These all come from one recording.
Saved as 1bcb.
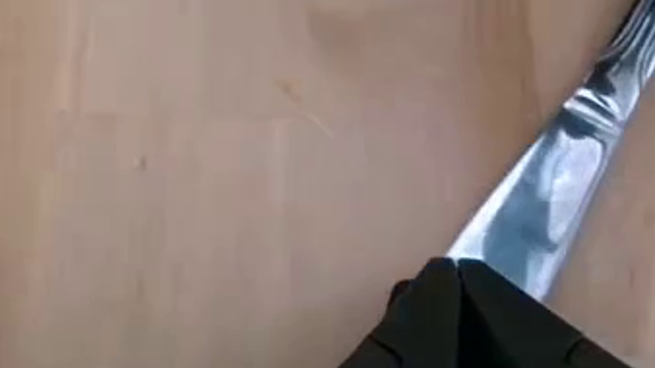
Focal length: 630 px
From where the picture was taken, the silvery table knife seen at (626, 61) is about 12.8 centimeters away.
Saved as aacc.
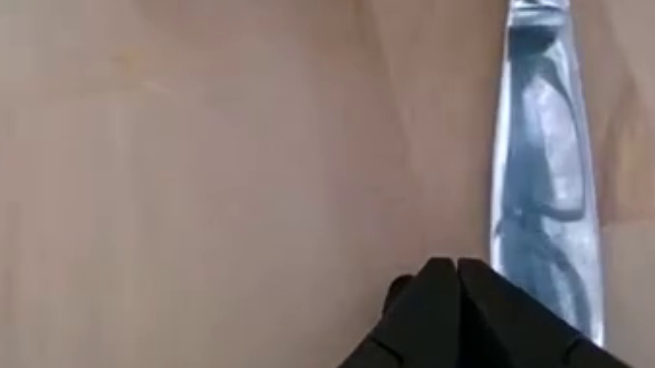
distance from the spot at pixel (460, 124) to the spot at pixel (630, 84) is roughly 3.1 centimeters
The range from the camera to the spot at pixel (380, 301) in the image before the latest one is 11.7 centimeters.
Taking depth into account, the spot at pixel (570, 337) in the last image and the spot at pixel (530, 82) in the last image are 5.1 centimeters apart.
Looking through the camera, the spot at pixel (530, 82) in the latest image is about 10.6 centimeters away.
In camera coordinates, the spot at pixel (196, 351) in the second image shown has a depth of 10.1 centimeters.
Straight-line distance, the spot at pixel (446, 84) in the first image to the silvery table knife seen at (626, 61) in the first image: 4.0 centimeters.
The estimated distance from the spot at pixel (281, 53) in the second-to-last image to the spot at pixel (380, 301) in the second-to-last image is 5.5 centimeters.
